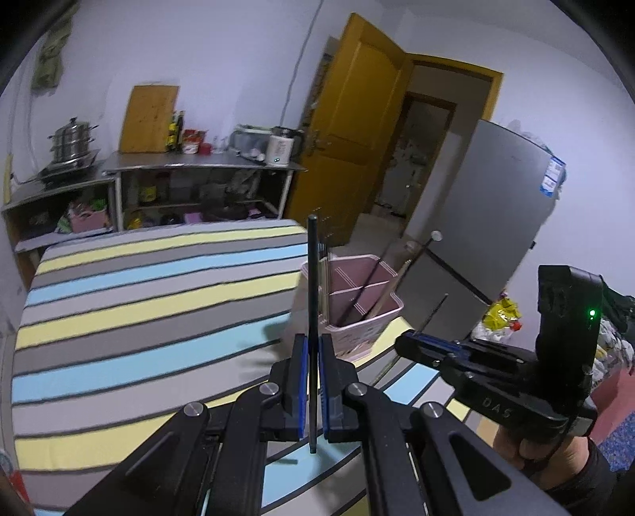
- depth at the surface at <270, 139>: 1250 mm
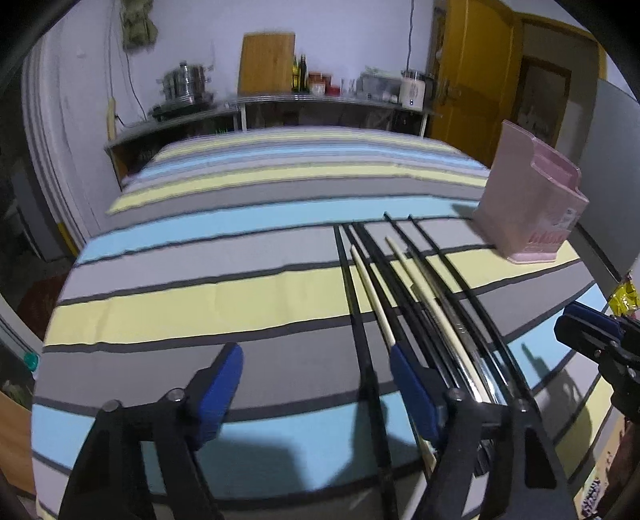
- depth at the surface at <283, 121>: 1279 mm
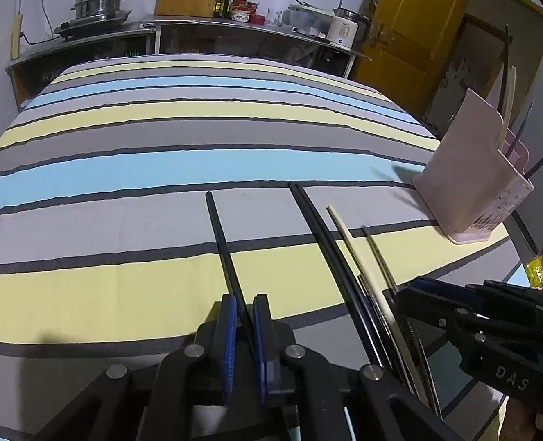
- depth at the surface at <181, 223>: 149 mm
